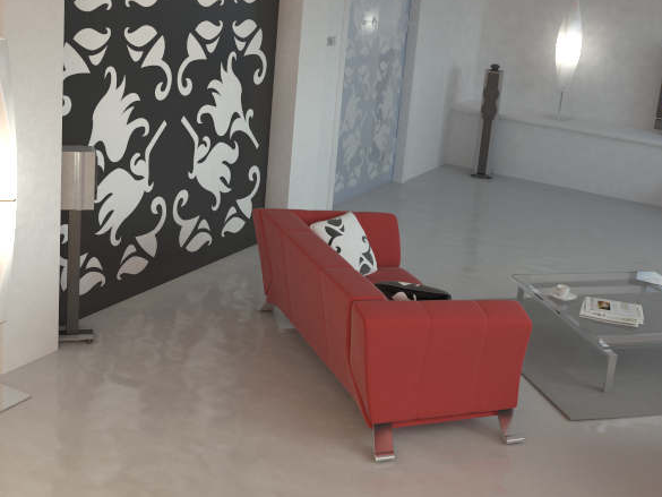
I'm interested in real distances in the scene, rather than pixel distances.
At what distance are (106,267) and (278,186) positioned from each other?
1.80 m

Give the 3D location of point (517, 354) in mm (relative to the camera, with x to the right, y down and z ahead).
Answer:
(927, 526, 4997)

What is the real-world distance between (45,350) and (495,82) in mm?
5947

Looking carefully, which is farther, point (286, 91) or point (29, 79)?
point (286, 91)

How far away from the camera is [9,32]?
15.7 ft

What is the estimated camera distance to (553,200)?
9726 millimetres

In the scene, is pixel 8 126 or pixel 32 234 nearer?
pixel 8 126

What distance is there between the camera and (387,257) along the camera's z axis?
247 inches

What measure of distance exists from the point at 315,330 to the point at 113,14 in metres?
2.13

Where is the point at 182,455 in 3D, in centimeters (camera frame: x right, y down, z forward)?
(-68, 95, 470)

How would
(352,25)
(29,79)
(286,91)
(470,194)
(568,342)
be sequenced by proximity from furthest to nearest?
(470,194) > (352,25) > (286,91) > (568,342) > (29,79)

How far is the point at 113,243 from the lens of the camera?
20.3ft

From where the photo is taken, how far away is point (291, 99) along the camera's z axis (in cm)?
734

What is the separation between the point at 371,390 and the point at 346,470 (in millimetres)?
381

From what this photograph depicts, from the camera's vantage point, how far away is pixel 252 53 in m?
7.05

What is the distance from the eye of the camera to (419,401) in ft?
16.0

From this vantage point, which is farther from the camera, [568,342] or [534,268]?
[534,268]

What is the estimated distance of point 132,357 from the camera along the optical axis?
222 inches

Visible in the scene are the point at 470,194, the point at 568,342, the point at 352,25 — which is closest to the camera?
the point at 568,342

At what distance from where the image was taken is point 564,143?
1020 centimetres

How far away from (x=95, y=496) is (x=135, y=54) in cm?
273

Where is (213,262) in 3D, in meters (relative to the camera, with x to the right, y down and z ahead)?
(-0.84, 0.09, 7.22)

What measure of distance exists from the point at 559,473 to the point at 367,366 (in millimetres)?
1058
